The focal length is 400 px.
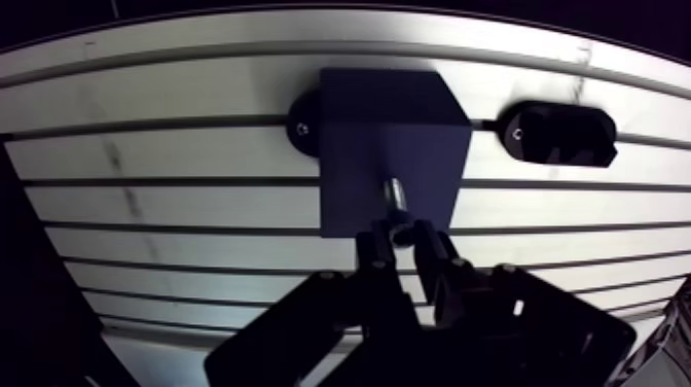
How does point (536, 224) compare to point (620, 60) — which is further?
point (536, 224)

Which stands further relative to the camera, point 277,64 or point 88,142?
point 88,142

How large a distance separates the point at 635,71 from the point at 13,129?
50.1cm

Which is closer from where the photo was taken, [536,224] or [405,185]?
[405,185]

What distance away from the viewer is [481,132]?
261mm

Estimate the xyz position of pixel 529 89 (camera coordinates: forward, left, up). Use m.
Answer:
(0.238, -0.135, 0.074)

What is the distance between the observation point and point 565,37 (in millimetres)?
212

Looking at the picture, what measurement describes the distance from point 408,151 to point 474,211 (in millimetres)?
143

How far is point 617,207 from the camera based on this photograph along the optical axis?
0.991 ft

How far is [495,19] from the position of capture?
8.36 inches

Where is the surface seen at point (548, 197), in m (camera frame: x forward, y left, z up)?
(0.295, -0.182, 0.000)

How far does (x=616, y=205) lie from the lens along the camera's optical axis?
300 mm

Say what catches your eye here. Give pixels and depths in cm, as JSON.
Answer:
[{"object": "black oval holder", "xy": [560, 132], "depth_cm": 23.2}, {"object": "dark blue block", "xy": [391, 124], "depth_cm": 18.0}]

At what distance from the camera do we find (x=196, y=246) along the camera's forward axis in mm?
331

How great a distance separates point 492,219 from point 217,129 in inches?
8.95

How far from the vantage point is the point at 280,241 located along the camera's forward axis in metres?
0.326

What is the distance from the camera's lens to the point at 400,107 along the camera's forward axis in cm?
19.1

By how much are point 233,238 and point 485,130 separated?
0.217 m
